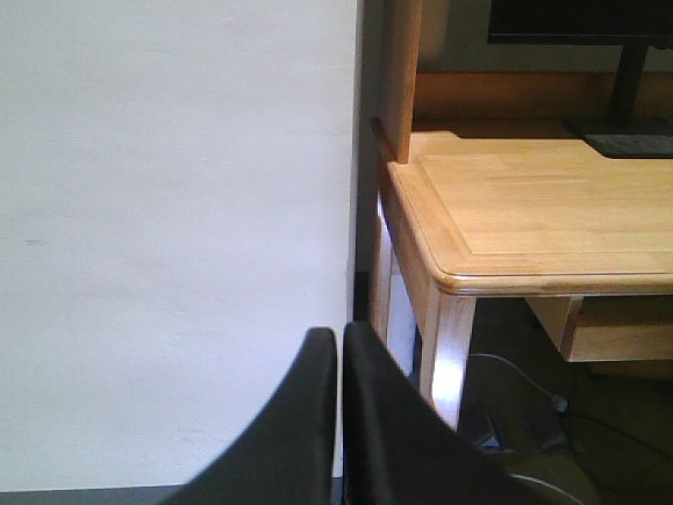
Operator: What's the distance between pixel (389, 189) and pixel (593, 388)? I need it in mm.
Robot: 1014
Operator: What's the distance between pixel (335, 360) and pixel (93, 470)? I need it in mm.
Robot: 1071
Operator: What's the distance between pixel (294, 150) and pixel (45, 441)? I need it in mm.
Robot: 658
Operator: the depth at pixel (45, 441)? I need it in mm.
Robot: 985
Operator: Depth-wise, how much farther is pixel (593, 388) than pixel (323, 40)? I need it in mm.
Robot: 796
